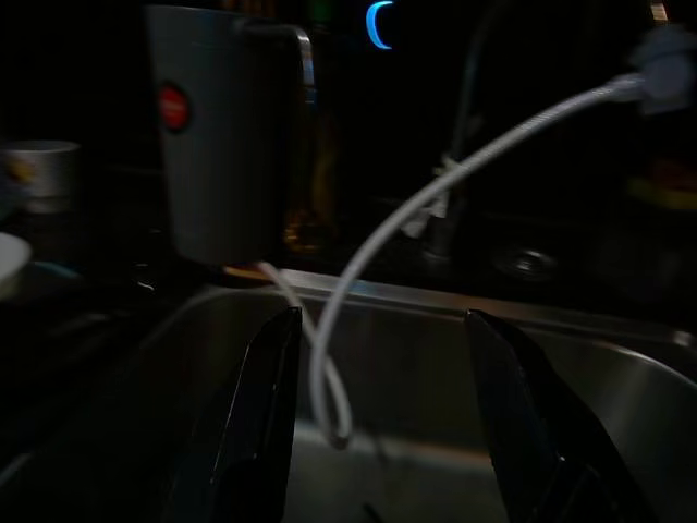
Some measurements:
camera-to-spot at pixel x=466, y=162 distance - 14 in
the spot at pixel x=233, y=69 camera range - 15 in
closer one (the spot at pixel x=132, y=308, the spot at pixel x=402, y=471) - the spot at pixel x=132, y=308
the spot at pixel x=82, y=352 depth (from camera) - 13 in
